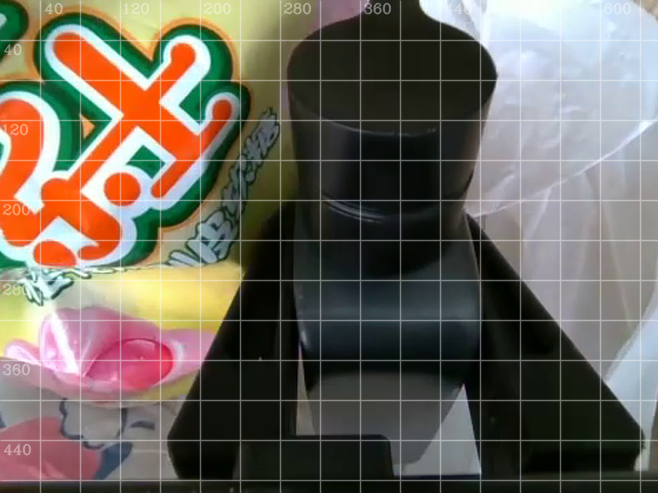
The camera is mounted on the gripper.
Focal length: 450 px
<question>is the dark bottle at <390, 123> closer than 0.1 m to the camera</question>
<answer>Yes.</answer>
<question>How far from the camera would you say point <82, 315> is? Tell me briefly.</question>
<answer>0.107 m from the camera.</answer>
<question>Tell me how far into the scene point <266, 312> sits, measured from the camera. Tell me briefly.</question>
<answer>It's about 0.091 m away.</answer>
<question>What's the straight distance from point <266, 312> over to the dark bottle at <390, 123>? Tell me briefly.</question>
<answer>Straight line: 0.049 m.</answer>
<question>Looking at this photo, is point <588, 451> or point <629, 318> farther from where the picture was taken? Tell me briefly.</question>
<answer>Looks like point <629, 318>.</answer>
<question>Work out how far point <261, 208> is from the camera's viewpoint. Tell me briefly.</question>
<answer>0.105 m from the camera.</answer>
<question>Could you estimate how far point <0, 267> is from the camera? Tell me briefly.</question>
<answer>The depth is 0.076 m.</answer>
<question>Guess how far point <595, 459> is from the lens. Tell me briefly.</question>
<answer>0.065 m.</answer>
